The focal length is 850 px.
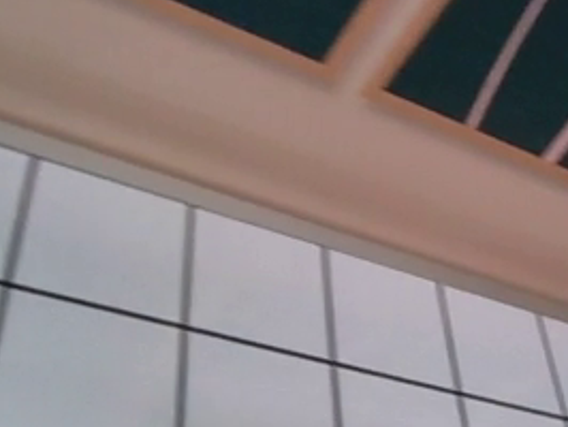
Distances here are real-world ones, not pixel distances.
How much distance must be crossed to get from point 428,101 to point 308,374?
19.6 cm

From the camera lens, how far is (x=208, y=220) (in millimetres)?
568

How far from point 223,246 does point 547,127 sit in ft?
0.781

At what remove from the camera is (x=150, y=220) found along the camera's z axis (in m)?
0.544

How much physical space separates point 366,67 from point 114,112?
0.531 feet

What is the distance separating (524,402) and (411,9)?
0.290 metres

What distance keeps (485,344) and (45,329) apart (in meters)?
0.318

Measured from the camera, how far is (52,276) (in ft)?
1.588

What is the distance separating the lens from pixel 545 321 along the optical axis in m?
0.670

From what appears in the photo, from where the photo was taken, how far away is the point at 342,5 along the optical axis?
50.8 centimetres

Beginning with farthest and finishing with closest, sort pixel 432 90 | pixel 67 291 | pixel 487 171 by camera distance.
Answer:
pixel 487 171 > pixel 432 90 > pixel 67 291

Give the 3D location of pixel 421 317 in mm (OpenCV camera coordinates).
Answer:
(100, 75, 603)

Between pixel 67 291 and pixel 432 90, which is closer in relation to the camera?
pixel 67 291

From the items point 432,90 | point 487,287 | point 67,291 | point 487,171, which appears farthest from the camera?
point 487,287

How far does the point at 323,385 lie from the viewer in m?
0.520

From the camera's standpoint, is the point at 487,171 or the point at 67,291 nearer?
the point at 67,291

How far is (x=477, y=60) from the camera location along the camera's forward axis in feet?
1.766

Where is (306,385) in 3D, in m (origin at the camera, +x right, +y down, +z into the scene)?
(0.014, 0.105, 0.514)

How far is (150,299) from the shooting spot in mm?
504

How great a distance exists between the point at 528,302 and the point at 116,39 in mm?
378

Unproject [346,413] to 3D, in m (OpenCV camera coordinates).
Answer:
(0.039, 0.123, 0.515)

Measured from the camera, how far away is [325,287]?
0.577m

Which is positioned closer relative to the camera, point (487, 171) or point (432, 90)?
point (432, 90)
